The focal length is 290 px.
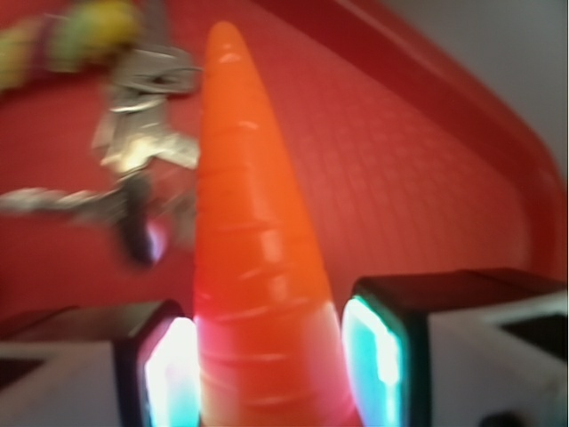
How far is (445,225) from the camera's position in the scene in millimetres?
127

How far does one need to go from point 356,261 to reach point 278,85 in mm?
74

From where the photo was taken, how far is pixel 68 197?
0.290 ft

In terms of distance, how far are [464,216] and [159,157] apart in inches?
5.15

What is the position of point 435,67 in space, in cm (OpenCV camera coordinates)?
(6.6, -6.0, 11.1)

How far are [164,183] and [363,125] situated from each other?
0.079 meters

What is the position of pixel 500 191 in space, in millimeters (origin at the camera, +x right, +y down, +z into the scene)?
(112, -13, 135)

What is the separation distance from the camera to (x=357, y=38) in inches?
4.31

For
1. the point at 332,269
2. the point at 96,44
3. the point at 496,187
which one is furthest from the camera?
the point at 496,187

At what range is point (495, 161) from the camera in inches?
5.16

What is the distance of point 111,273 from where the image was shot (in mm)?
92

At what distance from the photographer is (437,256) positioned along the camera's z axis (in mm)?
126

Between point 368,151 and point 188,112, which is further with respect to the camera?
point 368,151

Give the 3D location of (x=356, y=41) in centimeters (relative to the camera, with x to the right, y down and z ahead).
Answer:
(3.4, -6.8, 11.0)

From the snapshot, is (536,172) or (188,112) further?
(536,172)

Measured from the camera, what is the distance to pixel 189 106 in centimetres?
9.6

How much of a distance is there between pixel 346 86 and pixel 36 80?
107 millimetres

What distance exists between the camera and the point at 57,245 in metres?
0.088

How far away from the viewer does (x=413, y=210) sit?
4.83 inches

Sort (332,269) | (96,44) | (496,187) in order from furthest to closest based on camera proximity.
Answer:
(496,187) > (332,269) > (96,44)

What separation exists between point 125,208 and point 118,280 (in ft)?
0.076

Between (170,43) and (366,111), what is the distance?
7.7 centimetres

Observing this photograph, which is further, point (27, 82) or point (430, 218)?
point (430, 218)
